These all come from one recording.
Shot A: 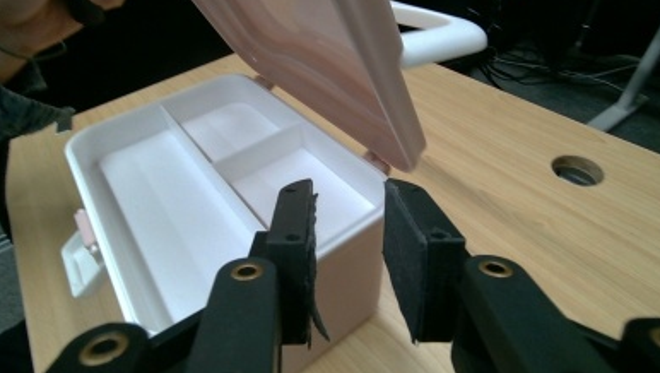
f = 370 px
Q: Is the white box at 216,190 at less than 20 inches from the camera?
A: Yes.
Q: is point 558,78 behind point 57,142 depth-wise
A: Yes.
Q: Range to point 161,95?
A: About 23.0 inches.
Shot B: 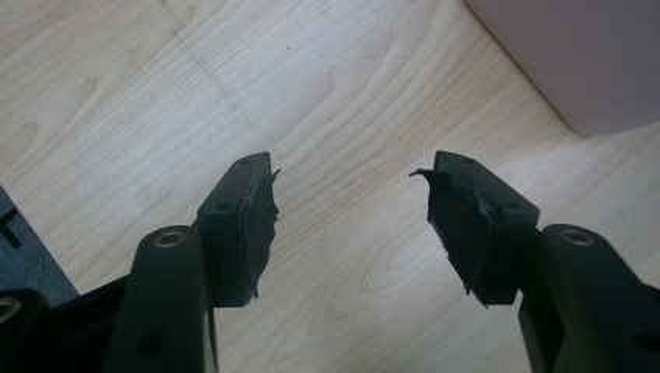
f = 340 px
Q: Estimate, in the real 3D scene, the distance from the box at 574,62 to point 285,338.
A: About 9.4 inches.
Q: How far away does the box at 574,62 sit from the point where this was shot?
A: About 7.6 inches.
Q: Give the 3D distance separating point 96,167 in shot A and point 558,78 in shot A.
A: About 79.6 inches.
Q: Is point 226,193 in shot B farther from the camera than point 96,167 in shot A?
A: No.
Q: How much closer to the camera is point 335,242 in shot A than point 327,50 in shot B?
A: 1.4 inches.
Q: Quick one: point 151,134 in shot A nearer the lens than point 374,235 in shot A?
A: No.
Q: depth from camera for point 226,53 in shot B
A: About 9.1 inches.
